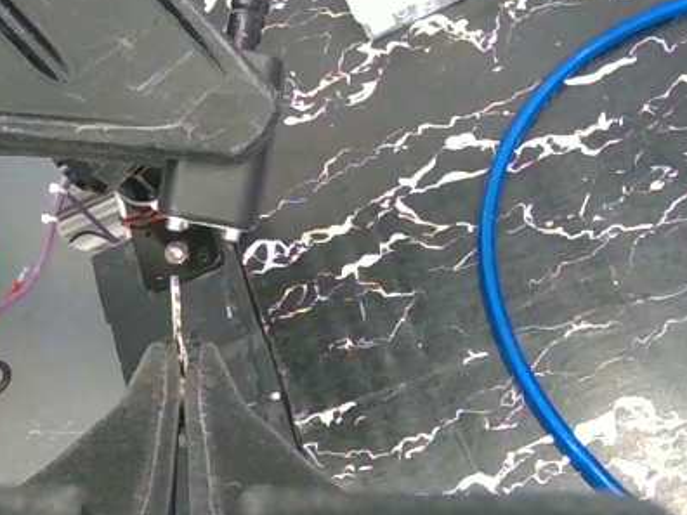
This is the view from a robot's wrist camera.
From where this photo was taken, how far away is pixel 229,325, in cm?
Answer: 58.0cm.
From where this photo was taken, how far away is pixel 313,19, in cm?
Answer: 64.9cm.
Could you tell me how far apart pixel 13,292 and pixel 313,19 really are, in cm?
Answer: 35.3cm.
Estimate how far from the lens pixel 13,292 is. Answer in cm.
Answer: 62.6cm.
How far is pixel 327,299 from me, looking through this camera, in cm?
Answer: 56.7cm.
Please tell me the depth of pixel 535,318 as seen from the camera. Answer in cm.
Answer: 53.3cm.
Find the depth of pixel 372,361. Answer in cm.
Answer: 54.6cm.
Can you tell how far pixel 483,30 is from the camera, in cm?
Answer: 60.9cm.
